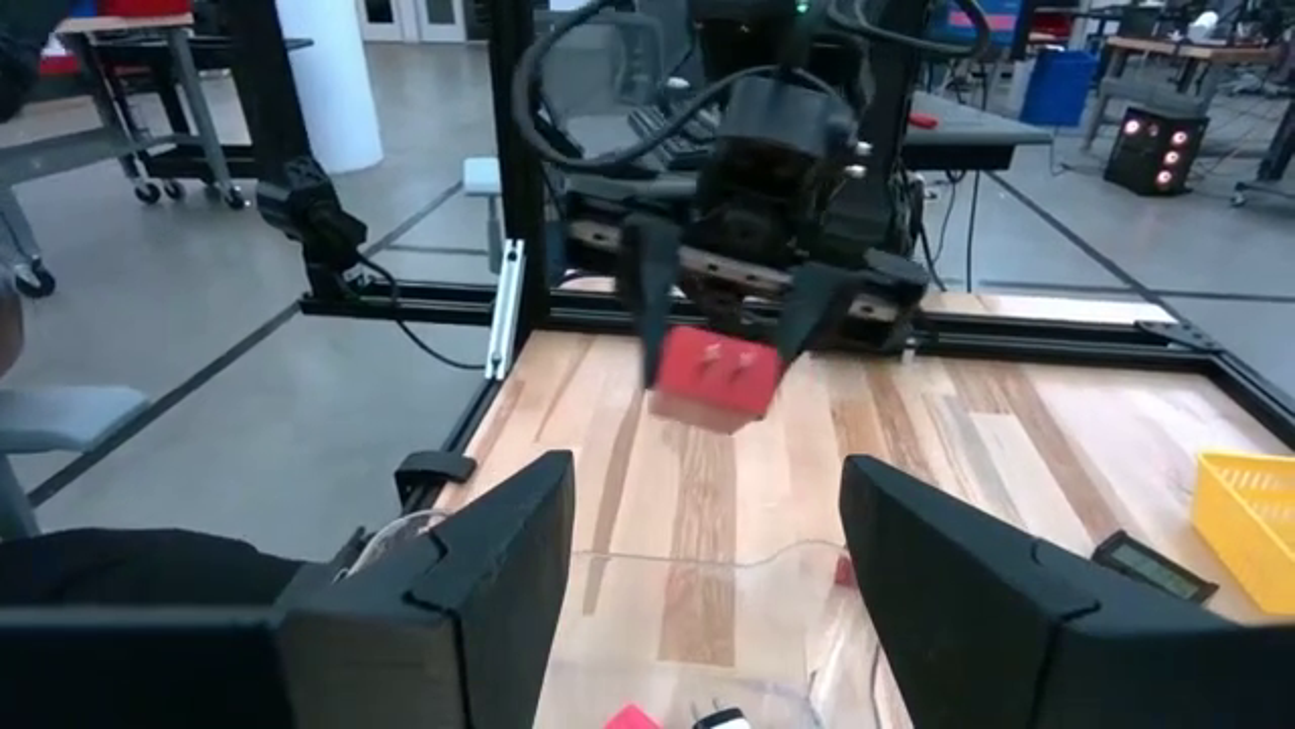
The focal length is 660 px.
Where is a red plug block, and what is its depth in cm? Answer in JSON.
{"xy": [721, 371], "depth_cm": 27.2}
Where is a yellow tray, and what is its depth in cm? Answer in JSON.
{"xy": [1243, 505], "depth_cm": 43.5}
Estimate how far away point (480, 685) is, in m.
0.065
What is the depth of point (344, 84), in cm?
385.5
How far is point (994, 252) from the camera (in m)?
3.409
